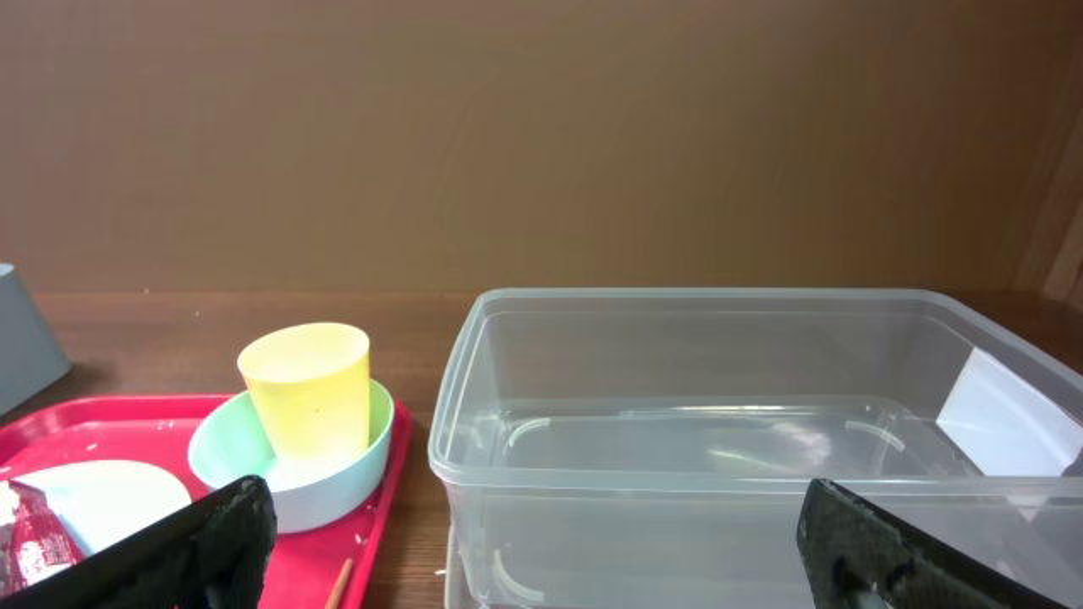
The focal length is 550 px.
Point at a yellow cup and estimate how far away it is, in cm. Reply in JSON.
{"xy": [302, 364], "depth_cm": 33.4}
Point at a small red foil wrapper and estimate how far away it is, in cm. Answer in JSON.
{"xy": [39, 550], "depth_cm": 27.7}
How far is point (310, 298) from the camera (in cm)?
62.6
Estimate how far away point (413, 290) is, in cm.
64.0
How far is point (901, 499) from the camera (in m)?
0.216
